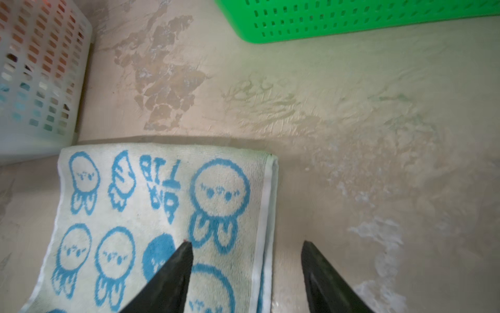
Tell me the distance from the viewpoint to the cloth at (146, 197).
17.8 centimetres
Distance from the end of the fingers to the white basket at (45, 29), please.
31.5 centimetres
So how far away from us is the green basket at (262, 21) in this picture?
14.3 centimetres
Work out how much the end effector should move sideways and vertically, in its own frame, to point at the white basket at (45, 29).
22.9 centimetres left, 11.6 centimetres up
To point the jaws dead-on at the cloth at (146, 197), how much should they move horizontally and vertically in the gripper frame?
10.0 centimetres left, 2.9 centimetres down
